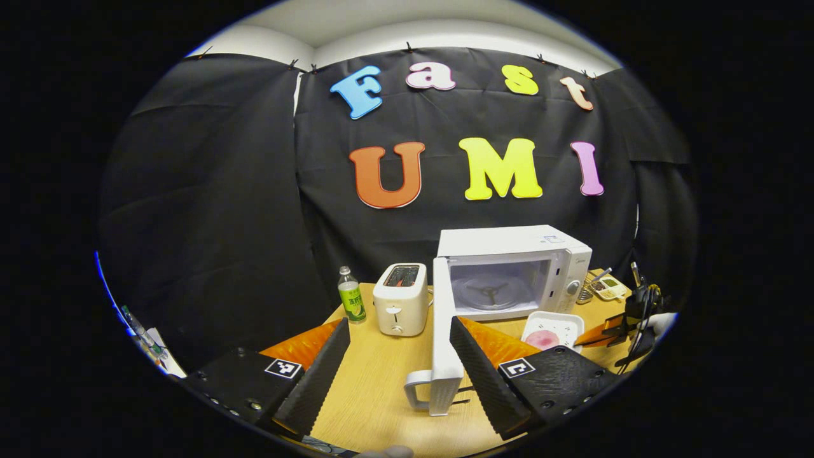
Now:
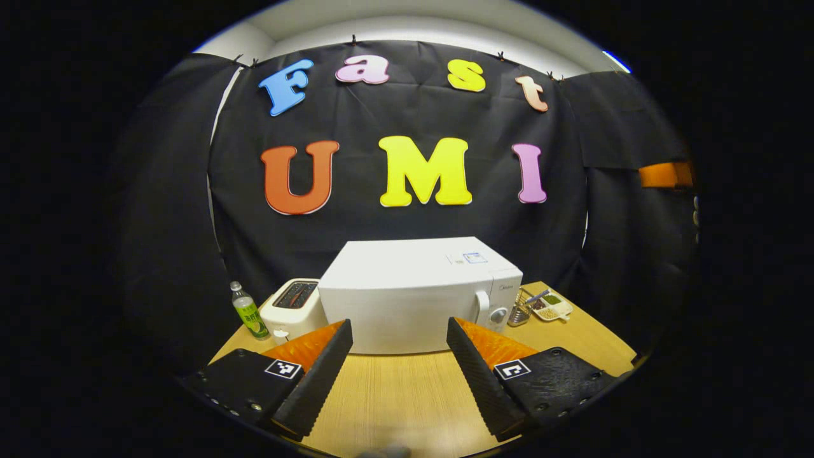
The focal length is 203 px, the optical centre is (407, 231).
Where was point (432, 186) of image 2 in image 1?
[508, 181]
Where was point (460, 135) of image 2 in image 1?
[527, 136]
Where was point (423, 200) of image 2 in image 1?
[502, 193]
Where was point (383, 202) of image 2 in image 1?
[467, 196]
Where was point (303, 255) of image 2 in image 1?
[394, 244]
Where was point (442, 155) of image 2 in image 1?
[514, 154]
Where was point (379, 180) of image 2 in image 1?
[463, 177]
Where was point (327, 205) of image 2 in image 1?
[417, 199]
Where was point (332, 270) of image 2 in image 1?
[446, 249]
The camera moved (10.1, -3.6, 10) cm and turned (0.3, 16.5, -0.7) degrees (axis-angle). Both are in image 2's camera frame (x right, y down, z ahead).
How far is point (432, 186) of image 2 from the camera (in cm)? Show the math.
Same point in image 1: (508, 181)
Lens distortion: too large to triangulate
Depth ≈ 71.0 cm
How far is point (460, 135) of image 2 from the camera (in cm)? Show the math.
Same point in image 1: (527, 136)
Lens distortion: too large to triangulate
Depth ≈ 69.2 cm
